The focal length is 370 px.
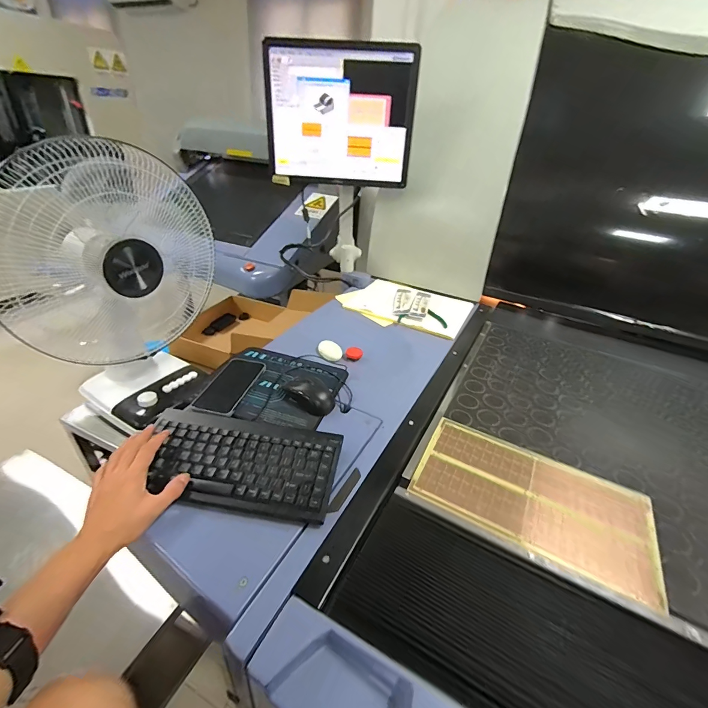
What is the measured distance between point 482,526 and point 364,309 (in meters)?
0.66

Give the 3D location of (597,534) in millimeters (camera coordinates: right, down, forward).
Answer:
(325, 241, 495)

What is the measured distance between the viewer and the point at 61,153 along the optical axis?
733mm

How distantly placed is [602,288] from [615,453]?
1607 mm

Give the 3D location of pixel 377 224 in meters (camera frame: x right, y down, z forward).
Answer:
(0.074, -0.417, 1.191)

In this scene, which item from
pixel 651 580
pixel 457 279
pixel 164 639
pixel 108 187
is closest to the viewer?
pixel 651 580

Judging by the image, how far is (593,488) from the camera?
0.57 m

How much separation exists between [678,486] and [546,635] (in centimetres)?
35.2

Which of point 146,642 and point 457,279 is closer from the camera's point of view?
point 146,642

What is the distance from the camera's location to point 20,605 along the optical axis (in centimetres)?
33.9

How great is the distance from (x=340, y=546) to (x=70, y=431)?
0.93m

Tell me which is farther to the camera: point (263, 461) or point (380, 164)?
point (380, 164)

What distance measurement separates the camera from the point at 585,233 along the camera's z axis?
184.7 cm

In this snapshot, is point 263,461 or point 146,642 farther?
point 146,642

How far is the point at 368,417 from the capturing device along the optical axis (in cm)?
66.6

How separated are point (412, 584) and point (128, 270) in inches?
32.70

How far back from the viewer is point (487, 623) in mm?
436

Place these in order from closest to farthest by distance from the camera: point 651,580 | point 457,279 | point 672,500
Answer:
point 651,580 → point 672,500 → point 457,279

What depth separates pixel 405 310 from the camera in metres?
1.01

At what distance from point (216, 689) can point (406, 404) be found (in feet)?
3.37

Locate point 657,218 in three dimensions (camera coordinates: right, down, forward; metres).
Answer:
(1.342, -0.600, 1.637)

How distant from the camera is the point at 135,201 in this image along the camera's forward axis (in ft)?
2.80

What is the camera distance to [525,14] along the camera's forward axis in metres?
1.06
